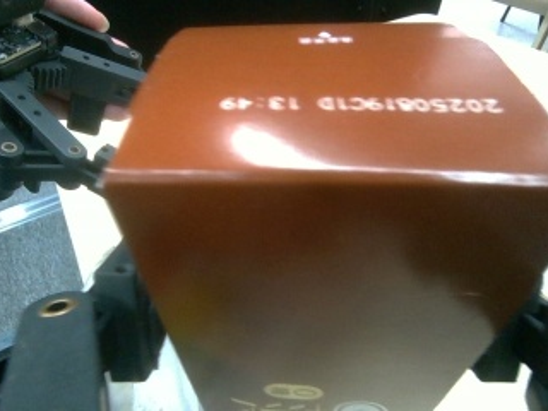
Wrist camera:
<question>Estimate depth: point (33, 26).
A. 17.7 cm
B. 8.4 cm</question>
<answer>A. 17.7 cm</answer>
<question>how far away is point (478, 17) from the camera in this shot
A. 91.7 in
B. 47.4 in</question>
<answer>A. 91.7 in</answer>
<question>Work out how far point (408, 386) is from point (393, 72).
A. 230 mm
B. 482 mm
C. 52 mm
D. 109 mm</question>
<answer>C. 52 mm</answer>
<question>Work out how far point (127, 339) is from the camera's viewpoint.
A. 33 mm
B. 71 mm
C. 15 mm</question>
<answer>B. 71 mm</answer>
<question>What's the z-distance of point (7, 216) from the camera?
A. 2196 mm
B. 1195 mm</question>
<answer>B. 1195 mm</answer>
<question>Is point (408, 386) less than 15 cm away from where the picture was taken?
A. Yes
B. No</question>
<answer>A. Yes</answer>
